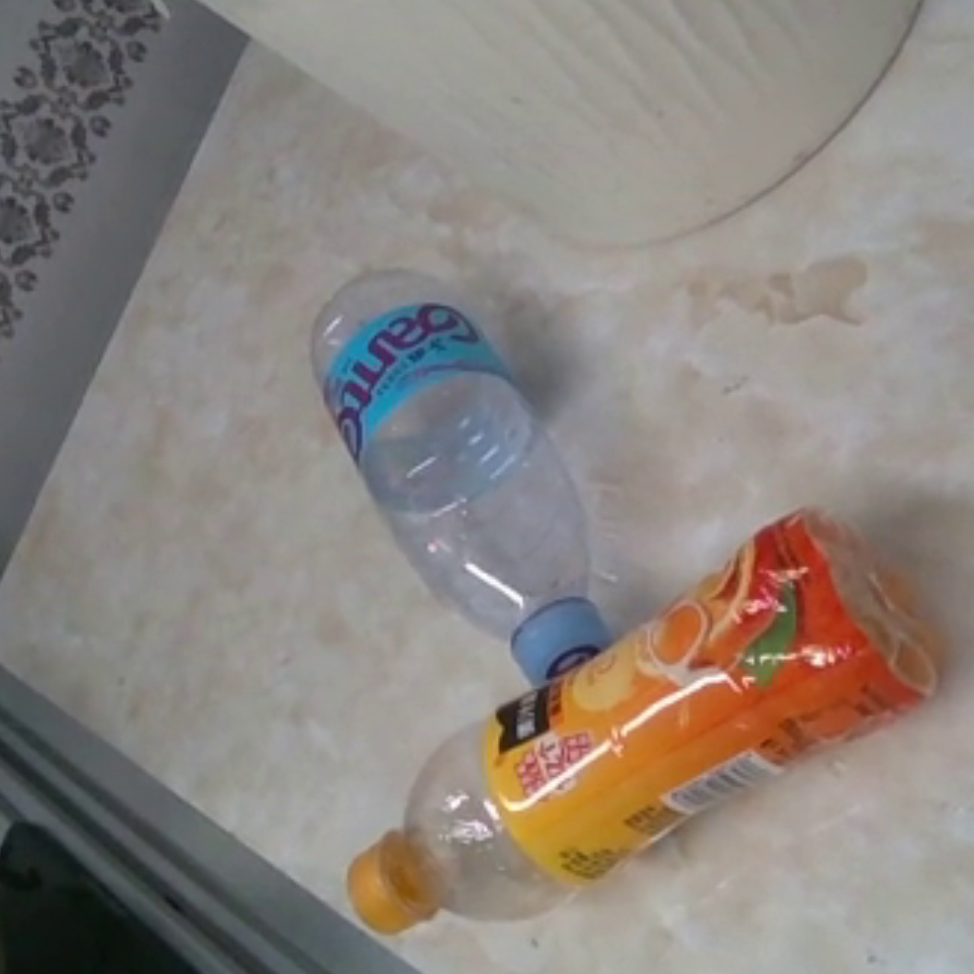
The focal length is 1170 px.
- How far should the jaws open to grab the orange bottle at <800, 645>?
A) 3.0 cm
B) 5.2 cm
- B
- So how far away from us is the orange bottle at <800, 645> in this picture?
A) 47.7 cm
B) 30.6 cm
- B
